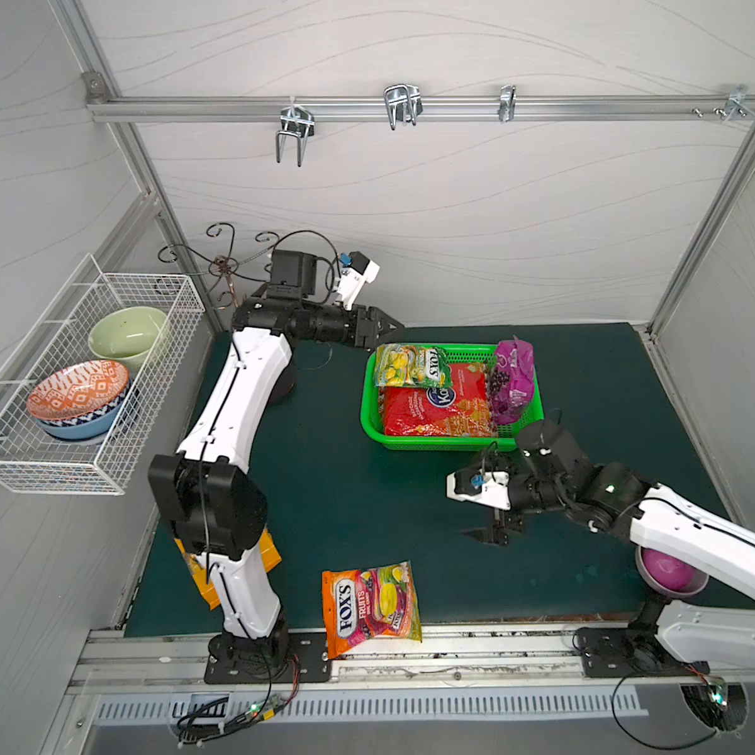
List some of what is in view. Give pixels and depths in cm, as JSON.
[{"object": "orange Fox's candy bag", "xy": [361, 605], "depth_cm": 78.2}, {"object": "blue bowl", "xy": [94, 422], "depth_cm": 58.2}, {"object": "orange patterned bowl", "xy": [70, 390], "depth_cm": 64.2}]
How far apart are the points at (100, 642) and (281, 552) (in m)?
0.319
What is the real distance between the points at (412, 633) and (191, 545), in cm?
40.4
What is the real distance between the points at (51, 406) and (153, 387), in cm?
12.2
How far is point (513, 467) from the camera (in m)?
0.698
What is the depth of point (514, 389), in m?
0.956
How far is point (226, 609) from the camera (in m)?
0.599
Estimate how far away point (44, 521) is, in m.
0.682
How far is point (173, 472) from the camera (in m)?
0.467
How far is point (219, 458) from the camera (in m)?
0.477
